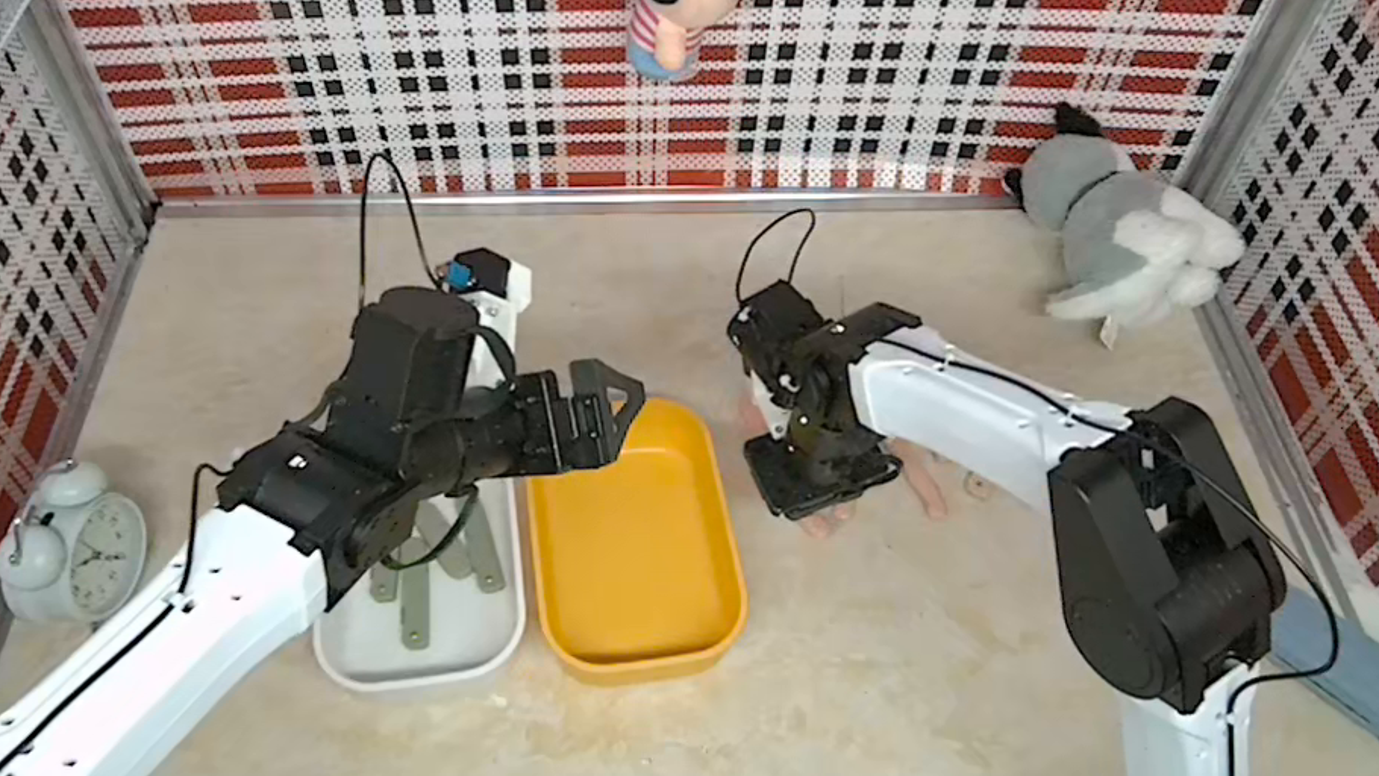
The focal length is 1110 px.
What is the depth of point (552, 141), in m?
1.247
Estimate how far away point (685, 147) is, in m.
1.268
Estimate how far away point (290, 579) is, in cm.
52.2
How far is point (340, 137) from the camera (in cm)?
122.8
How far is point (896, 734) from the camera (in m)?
0.873
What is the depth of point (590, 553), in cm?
96.3
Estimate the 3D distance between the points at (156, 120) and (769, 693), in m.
0.853
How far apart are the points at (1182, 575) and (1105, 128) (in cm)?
76.3
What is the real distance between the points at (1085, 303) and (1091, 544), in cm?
58.1
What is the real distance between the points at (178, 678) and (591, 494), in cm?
54.9
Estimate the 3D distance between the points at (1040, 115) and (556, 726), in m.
0.815
